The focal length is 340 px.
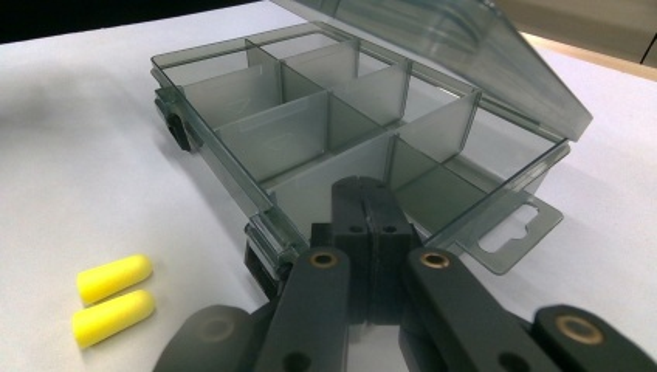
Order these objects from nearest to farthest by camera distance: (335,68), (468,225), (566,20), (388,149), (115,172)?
(468,225) < (388,149) < (115,172) < (335,68) < (566,20)

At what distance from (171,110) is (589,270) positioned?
216 millimetres

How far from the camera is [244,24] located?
1.284 ft

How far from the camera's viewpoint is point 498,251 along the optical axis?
14.3 cm

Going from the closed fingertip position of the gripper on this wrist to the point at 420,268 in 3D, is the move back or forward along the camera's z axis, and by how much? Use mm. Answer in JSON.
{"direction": "back", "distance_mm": 50}

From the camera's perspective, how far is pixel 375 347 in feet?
0.392

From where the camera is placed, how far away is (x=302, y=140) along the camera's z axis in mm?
181

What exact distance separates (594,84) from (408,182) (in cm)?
23.7

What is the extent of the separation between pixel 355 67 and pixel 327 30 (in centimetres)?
3.9

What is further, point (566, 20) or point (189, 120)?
point (566, 20)

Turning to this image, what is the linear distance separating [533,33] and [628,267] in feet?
4.442

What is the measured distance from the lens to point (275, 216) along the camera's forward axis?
10.0 centimetres

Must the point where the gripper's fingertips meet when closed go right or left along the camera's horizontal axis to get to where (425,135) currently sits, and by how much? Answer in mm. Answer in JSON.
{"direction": "right", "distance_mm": 38}

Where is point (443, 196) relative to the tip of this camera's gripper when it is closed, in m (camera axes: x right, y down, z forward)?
(0.035, -0.003, 0.014)

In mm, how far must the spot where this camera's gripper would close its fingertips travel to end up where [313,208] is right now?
17

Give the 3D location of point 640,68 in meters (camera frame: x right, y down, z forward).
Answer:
(0.322, -0.120, 0.345)

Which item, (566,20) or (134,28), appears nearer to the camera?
(134,28)

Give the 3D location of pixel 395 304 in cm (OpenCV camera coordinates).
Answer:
(1.5, 2.7, 7.5)

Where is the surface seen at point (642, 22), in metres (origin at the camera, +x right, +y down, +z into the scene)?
(0.938, -0.487, 1.005)

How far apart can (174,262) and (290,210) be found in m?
0.068

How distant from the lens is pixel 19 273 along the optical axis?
14.2 centimetres

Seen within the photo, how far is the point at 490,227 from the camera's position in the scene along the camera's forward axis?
0.474 ft

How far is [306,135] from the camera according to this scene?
180 mm

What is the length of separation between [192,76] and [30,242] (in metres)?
0.125

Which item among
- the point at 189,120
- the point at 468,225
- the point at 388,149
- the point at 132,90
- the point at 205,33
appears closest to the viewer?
the point at 468,225

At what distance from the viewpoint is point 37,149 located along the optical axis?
0.208 metres

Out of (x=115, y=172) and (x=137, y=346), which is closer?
(x=137, y=346)
